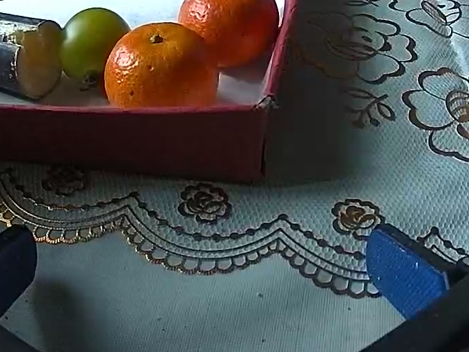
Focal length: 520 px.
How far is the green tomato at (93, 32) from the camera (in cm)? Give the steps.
True span ≈ 3.3 cm
Edge pixels: (69, 76), (107, 9)
Apparent span = √((107 - 69)² + (76 - 9)²) = 77 px
Depth = focal length × true span / apparent span = 520 × 3.3 / 77 = 22.3 cm
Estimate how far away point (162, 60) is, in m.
0.185
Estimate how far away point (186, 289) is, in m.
0.149
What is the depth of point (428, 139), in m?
0.193
